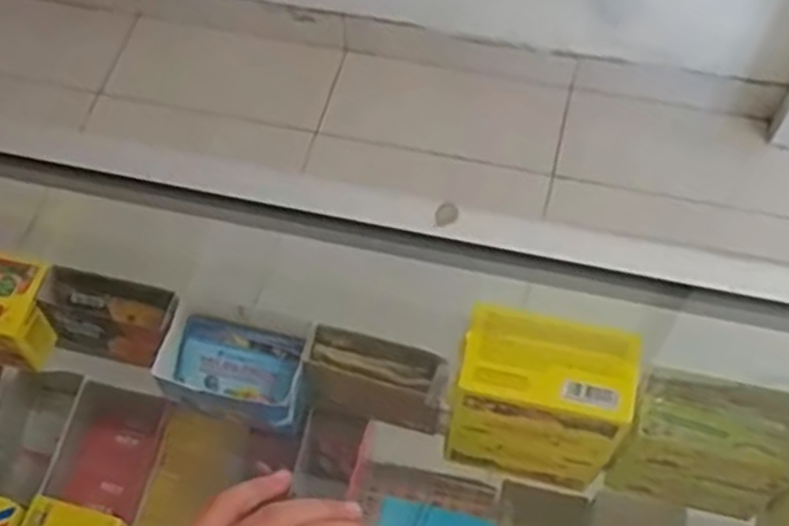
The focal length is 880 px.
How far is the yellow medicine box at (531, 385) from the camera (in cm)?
58.7
